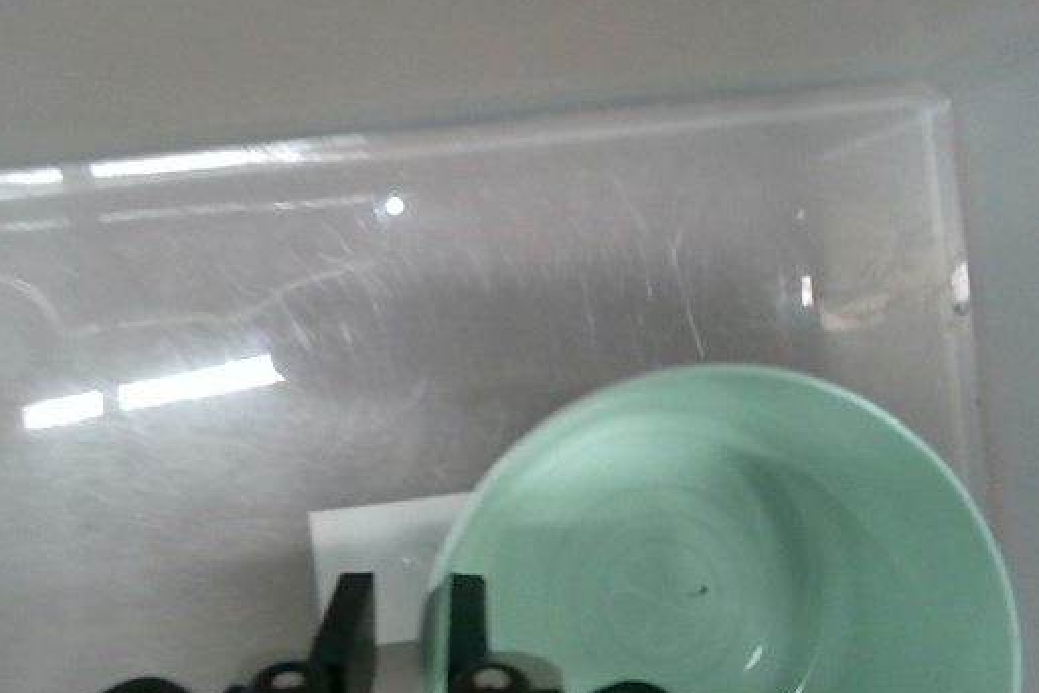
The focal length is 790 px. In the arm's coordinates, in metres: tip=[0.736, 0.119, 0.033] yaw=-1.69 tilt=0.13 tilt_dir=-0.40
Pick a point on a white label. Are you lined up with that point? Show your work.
White label: at (381, 540)
Going straight down, the gripper lands at: (412, 608)
Gap right in the picture: about -0.007 m
Gap up in the picture: about 0.017 m
Picture right, in the arm's axes = (cos(yaw), sin(yaw)) = (cos(-1.69), sin(-1.69)) = (-0.119, -0.993)
Picture up, in the arm's axes = (-sin(yaw), cos(yaw)) = (0.993, -0.119)
Move = gap right * picture right + gap up * picture up = -0.007 * (-0.119, -0.993) + 0.017 * (0.993, -0.119) = (0.018, 0.005) m
Target = tip + move = (0.736, 0.119) + (0.018, 0.005) = (0.754, 0.124) m
Length of the move = sqrt(0.018^2 + 0.005^2) = 0.019 m
Lined up (within 0.02 m)? 0.019 < 0.02, so yes
